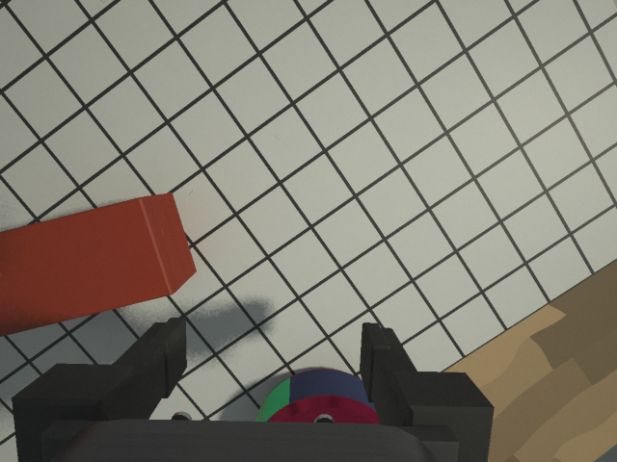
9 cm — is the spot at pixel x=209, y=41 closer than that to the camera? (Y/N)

N

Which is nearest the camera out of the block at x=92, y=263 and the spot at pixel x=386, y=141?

the block at x=92, y=263

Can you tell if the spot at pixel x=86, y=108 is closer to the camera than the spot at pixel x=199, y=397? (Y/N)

Y

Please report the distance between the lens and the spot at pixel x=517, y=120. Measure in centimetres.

20.0 cm

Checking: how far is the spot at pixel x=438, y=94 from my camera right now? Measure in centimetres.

19.6 cm

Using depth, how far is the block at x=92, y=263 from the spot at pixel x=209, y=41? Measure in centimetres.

12.9 cm

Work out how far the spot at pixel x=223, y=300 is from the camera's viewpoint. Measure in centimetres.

21.1 cm

